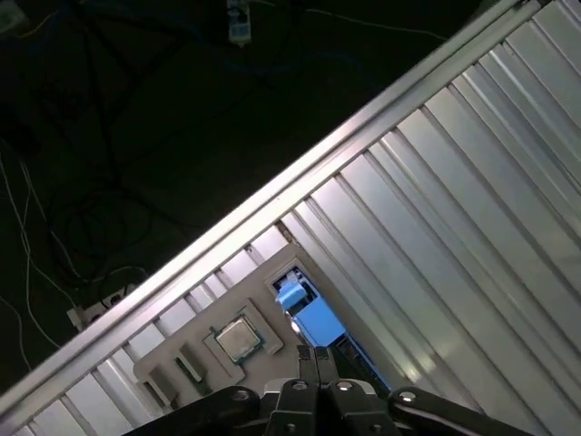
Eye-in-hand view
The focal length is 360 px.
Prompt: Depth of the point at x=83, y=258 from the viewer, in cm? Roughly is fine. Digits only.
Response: 119

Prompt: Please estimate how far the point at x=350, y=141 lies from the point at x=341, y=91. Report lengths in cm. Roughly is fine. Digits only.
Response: 94

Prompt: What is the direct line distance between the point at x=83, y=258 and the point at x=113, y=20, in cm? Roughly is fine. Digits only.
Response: 73

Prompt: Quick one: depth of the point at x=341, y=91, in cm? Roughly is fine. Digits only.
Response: 124

